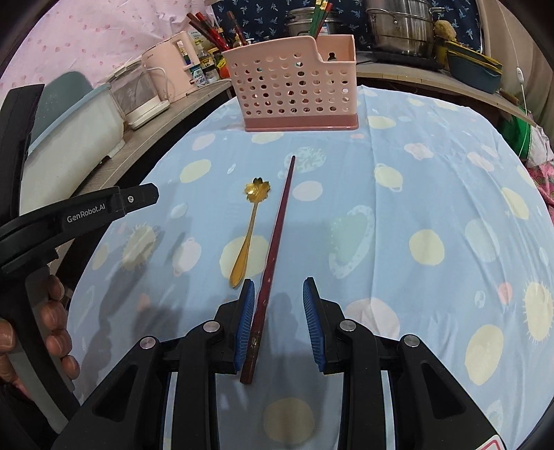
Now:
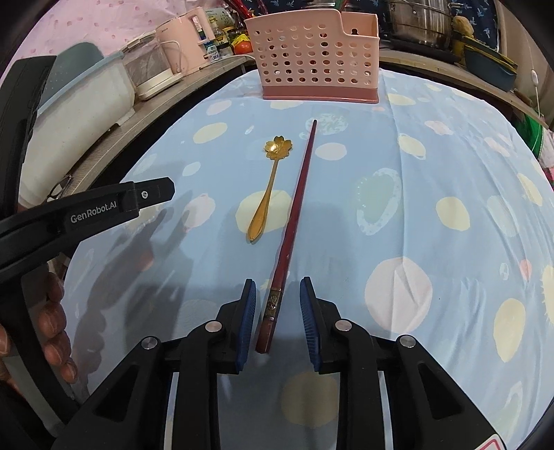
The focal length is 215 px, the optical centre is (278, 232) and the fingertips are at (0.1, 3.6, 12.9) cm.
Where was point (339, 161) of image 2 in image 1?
[315, 202]
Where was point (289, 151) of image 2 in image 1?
[267, 193]
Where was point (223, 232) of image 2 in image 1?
[209, 277]
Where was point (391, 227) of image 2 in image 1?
[361, 268]
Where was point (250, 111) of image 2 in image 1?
[232, 147]
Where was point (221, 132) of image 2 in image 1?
[205, 171]
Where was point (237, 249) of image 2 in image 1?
[222, 294]
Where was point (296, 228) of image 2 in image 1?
[273, 275]
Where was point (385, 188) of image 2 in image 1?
[358, 228]
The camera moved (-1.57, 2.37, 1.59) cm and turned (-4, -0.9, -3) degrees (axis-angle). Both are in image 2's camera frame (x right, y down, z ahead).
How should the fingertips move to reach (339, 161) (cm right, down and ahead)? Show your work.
Same point in image 1: (315, 202)
Lens distortion: too large to triangulate
Depth by eye: about 18.2 cm
Right of the camera: about 5.5 cm
Down from the camera: about -6.4 cm
Offset = (right, down, depth) - fingertips = (5.5, -6.4, 18.2) - (0.1, 3.6, 12.9) = (5.4, -10.0, 5.3) cm
Between the fingers? no
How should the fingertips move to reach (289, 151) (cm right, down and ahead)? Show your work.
Same point in image 1: (267, 193)
Lens distortion: too large to triangulate
Depth by eye: about 20.5 cm
Right of the camera: about 1.1 cm
Down from the camera: about -8.2 cm
Offset = (right, down, depth) - fingertips = (1.1, -8.2, 20.5) - (0.1, 3.6, 12.9) = (1.0, -11.8, 7.6) cm
Between the fingers? no
